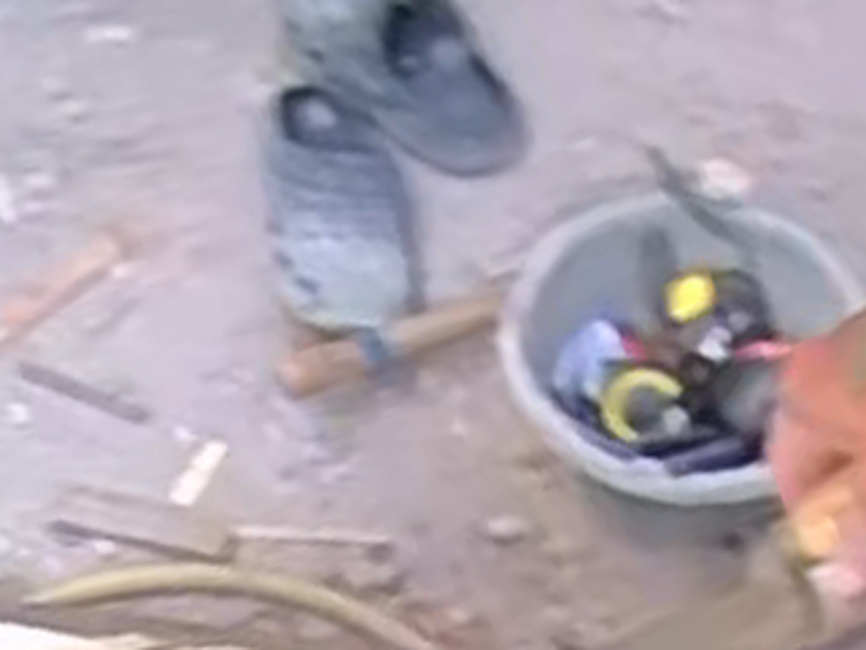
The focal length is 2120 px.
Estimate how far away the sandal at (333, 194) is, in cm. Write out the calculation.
Opposite edges: (316, 86), (351, 333)
Real size: about 19.8 cm
Size in the image = sqrt((351 - 316)^2 + (333 - 86)^2) = 249 px
Distance = focal length * real size / size in the image = 2120 * 19.8 / 249 = 168.6 cm
